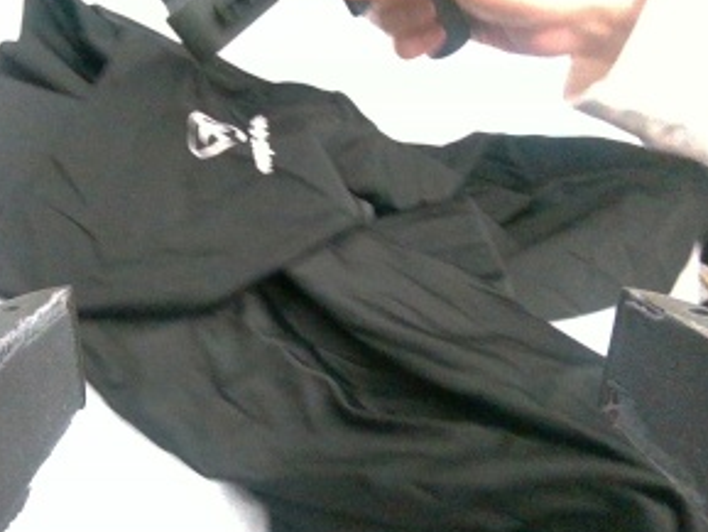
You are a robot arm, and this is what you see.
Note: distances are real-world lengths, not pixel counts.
(1) Measure how far pixel x=564, y=123 and pixel x=530, y=511 are from each other.
Solution: 308mm
(2) Which is closer to the camera if you compare the small white logo at x=226, y=136 and pixel x=635, y=263?
Solution: The small white logo at x=226, y=136
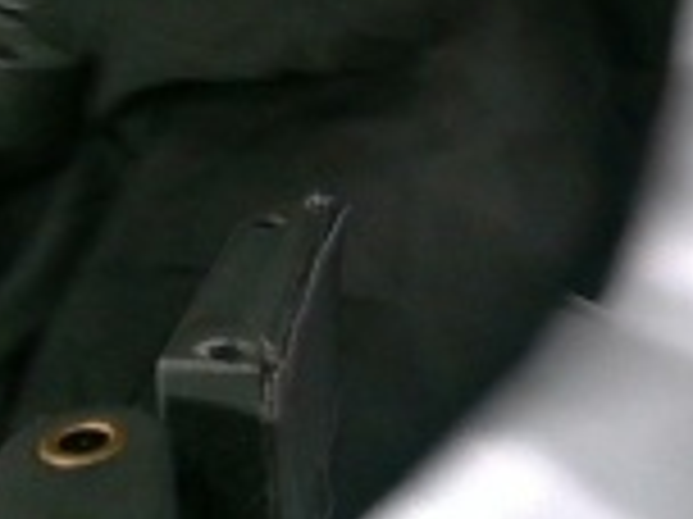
(3) Measure how far the shorts at x=385, y=84 and pixel x=25, y=56 are from each other.
Solution: 56mm
(4) Which is closer to the camera if you compare pixel x=531, y=302 and the shorts at x=385, y=84?
Solution: Pixel x=531, y=302
